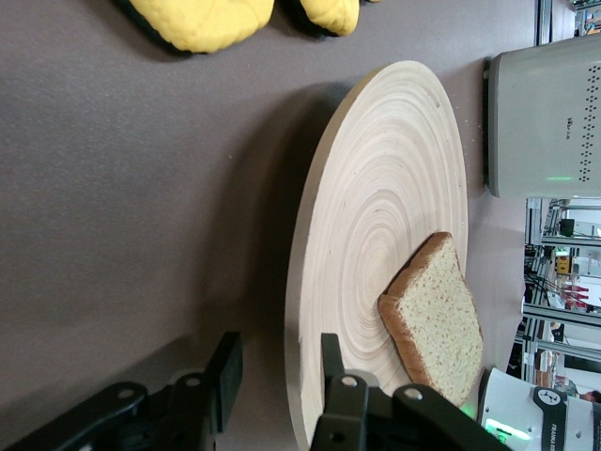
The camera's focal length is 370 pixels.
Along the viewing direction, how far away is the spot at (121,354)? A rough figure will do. roughly 14 cm
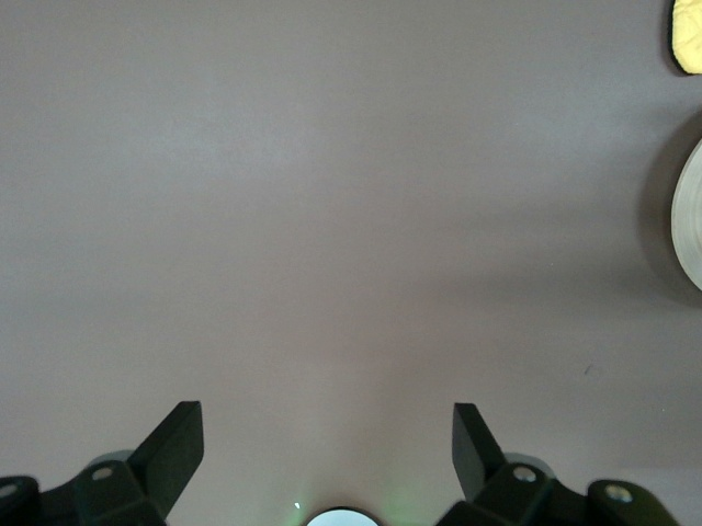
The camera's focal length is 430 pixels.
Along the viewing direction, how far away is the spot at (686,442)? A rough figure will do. roughly 66 cm
